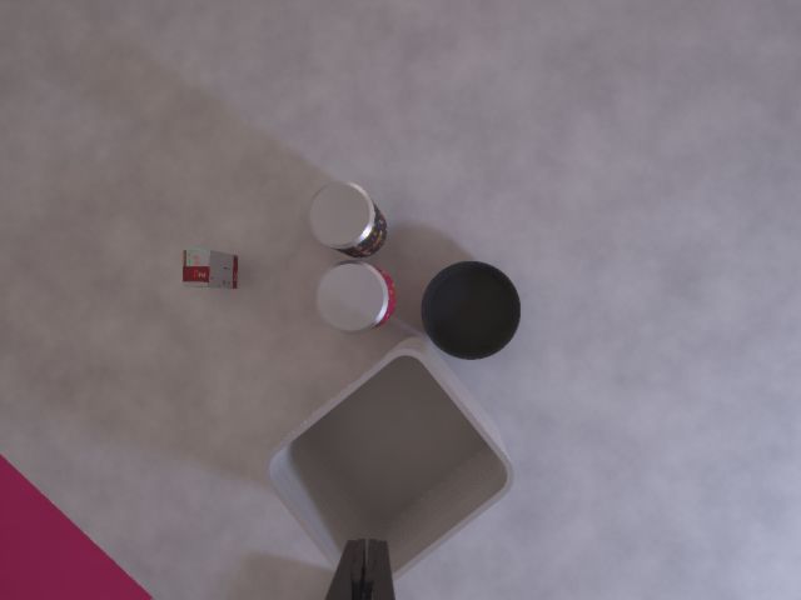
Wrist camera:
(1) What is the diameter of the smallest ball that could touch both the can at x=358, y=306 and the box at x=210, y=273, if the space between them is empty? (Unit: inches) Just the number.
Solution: 5
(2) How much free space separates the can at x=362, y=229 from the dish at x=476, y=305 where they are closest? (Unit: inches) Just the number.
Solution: 3
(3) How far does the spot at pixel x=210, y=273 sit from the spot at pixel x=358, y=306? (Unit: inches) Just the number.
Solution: 7
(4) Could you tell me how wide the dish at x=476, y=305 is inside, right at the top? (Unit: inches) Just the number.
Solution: 4
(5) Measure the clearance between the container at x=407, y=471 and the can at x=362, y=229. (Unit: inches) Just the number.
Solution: 4
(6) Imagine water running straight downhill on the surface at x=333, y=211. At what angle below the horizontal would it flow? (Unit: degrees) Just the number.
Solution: 0
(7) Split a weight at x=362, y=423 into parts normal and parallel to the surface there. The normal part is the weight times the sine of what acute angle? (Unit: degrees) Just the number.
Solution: 90
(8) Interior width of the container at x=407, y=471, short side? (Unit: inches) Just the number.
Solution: 6
